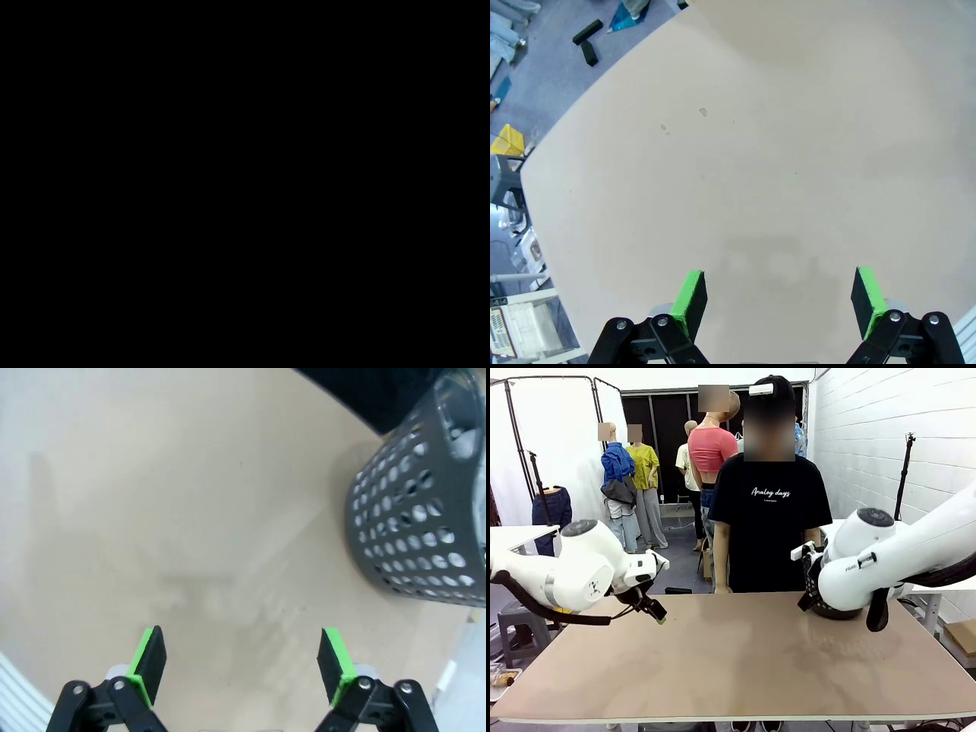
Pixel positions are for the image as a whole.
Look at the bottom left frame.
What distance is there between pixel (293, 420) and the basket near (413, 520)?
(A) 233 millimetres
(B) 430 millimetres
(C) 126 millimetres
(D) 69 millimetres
A
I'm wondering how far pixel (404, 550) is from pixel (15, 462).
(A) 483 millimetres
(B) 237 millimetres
A
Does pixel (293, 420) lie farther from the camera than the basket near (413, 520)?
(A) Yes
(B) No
A
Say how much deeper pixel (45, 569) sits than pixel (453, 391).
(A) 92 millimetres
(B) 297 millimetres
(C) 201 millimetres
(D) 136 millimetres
D
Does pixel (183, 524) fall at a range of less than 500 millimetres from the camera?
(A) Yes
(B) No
A
